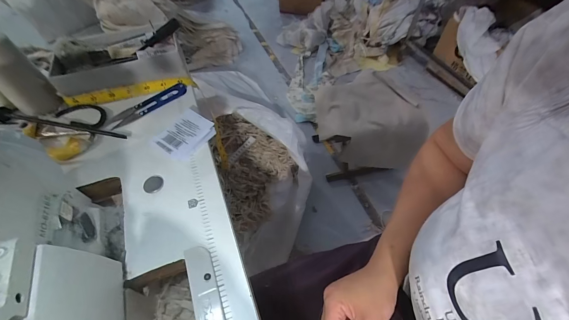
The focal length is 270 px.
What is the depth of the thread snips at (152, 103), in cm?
40.5
